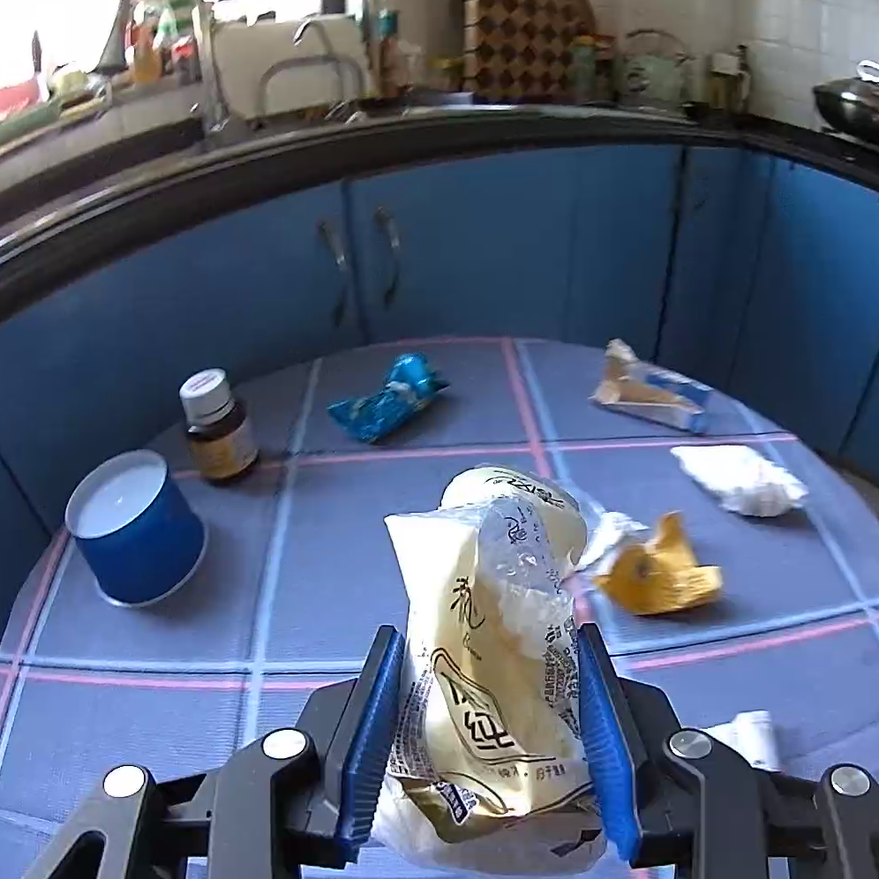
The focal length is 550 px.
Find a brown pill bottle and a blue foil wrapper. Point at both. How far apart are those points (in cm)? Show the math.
Brown pill bottle: at (221, 435), depth ≈ 31.0 cm
Blue foil wrapper: at (373, 416), depth ≈ 35.5 cm
Difference across the image ≈ 9.1 cm
Depth difference = 35.5 - 31.0 = 4.5 cm
Total distance = √(difference across the image² + depth difference²) = √(9.1² + 4.5²) = 10.2 cm
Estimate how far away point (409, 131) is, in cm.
44.4
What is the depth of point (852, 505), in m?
0.321
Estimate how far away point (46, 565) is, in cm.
28.1
